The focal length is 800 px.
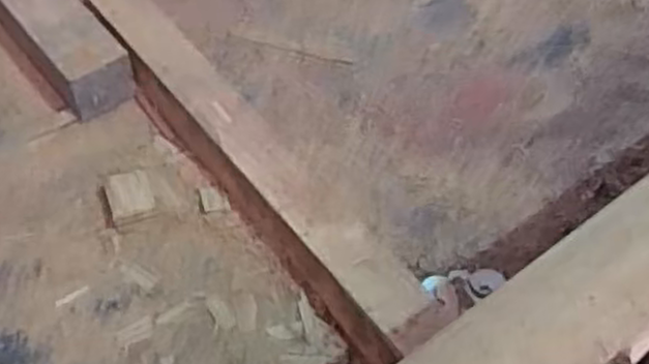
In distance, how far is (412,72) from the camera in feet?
4.295

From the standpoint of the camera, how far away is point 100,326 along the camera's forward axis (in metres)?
1.001

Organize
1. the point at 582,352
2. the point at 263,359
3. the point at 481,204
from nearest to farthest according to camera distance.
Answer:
the point at 582,352, the point at 263,359, the point at 481,204

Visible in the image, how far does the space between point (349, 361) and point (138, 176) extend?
383 millimetres

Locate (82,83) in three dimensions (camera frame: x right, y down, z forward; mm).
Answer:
(-351, -143, 1153)

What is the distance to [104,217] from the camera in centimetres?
108.8

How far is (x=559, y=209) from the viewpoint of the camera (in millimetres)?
1140

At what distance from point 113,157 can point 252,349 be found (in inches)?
14.37

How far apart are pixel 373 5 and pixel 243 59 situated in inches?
10.06

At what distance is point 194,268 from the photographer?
105.5 centimetres

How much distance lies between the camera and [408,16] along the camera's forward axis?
138.8 centimetres

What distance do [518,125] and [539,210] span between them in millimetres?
169

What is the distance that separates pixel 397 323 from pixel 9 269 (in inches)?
20.47

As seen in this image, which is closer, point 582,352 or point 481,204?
point 582,352

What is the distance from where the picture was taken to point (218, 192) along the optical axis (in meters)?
1.113

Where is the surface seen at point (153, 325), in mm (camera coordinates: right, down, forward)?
(-216, 181, 1005)

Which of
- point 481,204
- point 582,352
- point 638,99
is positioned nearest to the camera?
point 582,352

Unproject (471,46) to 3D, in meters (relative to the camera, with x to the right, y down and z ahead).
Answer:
(0.245, -0.227, 1.355)

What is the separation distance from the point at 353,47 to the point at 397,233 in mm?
366

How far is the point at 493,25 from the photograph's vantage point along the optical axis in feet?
4.552

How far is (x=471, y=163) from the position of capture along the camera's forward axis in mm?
1198

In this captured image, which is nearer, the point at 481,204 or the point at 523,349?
the point at 523,349

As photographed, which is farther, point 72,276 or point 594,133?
point 594,133
